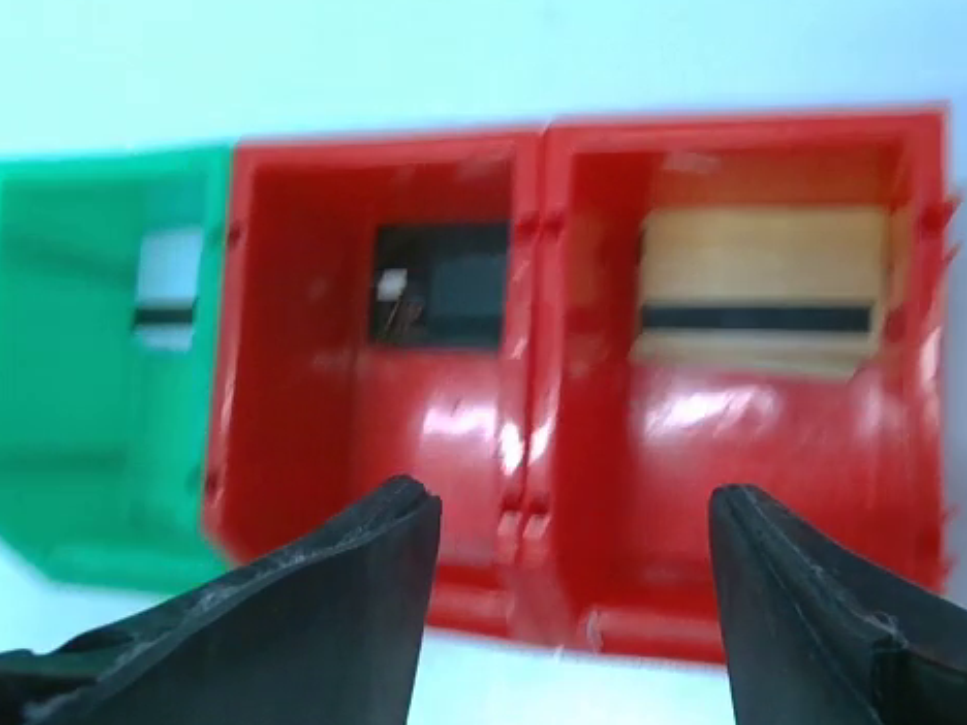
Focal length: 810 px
(1) left or right: the gold card at (765, 277) position relative to gripper in the image?
Solution: right
(2) Quick one: is the gripper right or left of the black card at (447, 284) in the frame?
Solution: right
(3) would moving the silvery card at (174, 288) left put more distance between it and the gripper?
Solution: Yes
